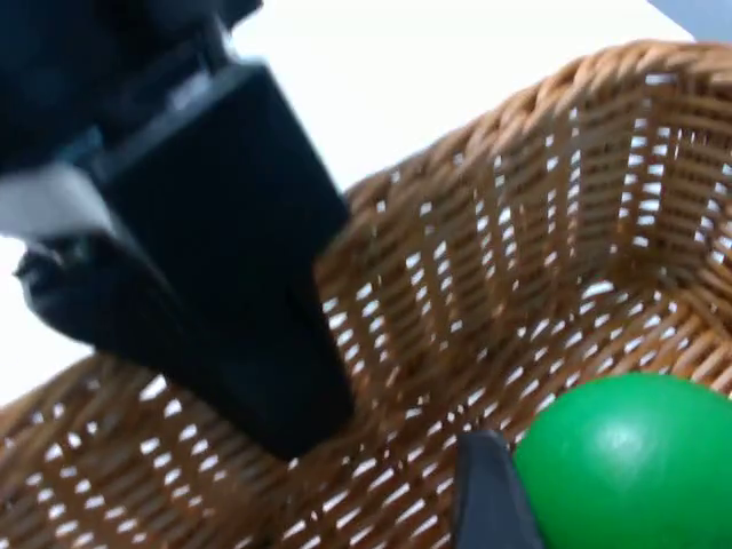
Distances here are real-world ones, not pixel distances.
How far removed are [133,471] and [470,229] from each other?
0.111m

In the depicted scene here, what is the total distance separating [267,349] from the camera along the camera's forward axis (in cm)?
14.7

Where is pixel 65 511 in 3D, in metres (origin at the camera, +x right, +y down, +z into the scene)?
(-0.072, 0.052, 0.169)

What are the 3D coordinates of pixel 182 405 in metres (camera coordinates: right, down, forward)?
(-0.046, 0.028, 0.175)

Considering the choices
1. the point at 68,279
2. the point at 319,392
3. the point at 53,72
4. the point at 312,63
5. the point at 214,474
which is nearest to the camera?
the point at 53,72

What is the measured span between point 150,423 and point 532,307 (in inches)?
5.18

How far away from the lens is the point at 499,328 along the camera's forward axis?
9.24 inches

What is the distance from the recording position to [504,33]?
0.402 m

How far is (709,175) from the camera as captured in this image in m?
0.215

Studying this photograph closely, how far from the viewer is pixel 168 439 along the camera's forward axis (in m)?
0.177

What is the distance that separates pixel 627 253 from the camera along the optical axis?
0.808 ft

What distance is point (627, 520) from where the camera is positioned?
0.329ft

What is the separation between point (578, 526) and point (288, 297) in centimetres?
7.1

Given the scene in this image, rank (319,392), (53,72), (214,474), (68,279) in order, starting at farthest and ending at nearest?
(214,474)
(319,392)
(68,279)
(53,72)

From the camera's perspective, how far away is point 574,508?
0.104 m

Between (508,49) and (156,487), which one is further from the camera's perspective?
(508,49)

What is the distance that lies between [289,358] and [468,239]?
0.075 metres

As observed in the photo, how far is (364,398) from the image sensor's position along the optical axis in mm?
212

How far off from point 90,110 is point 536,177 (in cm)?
14.2

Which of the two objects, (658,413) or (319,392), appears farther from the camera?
(319,392)

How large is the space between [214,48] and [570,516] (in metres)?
0.089

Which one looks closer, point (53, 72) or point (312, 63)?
point (53, 72)

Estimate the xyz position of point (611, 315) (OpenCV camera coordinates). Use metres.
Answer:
(0.086, 0.007, 0.245)
